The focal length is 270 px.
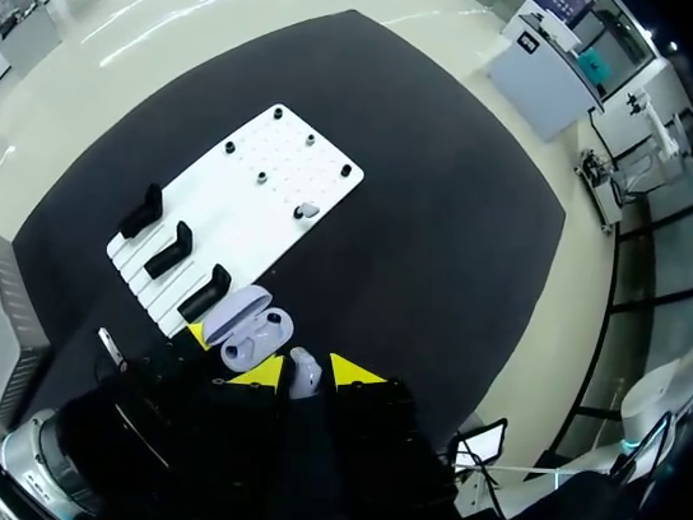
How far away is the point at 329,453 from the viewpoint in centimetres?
25.1

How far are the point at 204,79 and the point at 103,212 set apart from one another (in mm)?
249

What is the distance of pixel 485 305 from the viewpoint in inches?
13.45

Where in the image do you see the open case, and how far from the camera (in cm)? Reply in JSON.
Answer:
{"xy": [249, 326], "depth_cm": 14.9}

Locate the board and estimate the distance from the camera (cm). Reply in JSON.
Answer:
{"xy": [249, 181], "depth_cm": 28.5}

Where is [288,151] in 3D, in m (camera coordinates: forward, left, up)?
(0.304, 0.068, 0.133)

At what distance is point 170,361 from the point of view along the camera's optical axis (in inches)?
5.31

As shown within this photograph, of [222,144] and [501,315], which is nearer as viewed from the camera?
[222,144]

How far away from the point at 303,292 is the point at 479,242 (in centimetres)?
25.8

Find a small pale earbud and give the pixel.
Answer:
(303, 368)

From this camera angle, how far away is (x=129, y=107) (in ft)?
0.872

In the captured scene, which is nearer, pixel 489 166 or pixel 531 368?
pixel 489 166

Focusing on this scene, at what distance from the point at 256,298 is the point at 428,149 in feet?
1.117

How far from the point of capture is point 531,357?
124.3 centimetres

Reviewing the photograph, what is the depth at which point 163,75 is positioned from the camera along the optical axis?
0.291 metres

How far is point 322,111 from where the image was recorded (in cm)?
33.5

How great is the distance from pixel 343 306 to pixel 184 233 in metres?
0.182

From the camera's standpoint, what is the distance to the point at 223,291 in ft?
0.790

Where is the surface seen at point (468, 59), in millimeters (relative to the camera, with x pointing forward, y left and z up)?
(1611, -1073, 1651)

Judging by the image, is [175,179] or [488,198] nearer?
[175,179]
